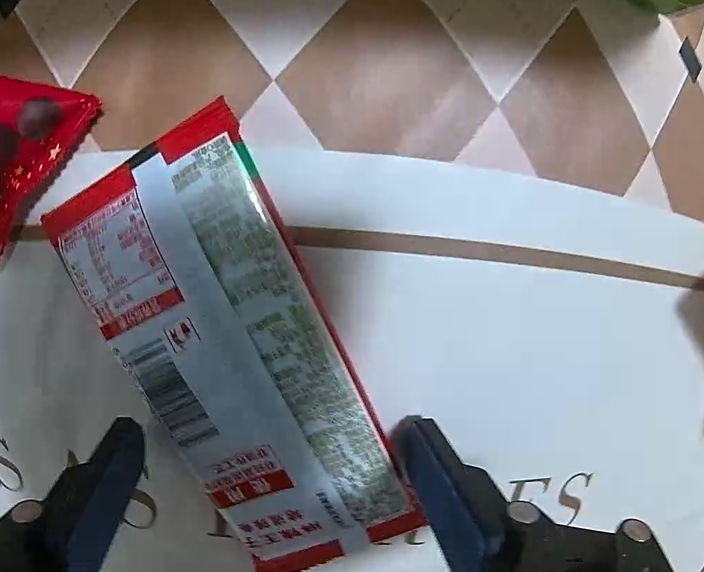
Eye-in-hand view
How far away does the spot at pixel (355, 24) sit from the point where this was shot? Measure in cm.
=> 8.1
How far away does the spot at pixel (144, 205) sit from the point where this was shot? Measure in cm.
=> 8.2
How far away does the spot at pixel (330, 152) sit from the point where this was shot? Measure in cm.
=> 8.7
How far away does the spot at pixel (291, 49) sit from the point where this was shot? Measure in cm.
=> 8.1
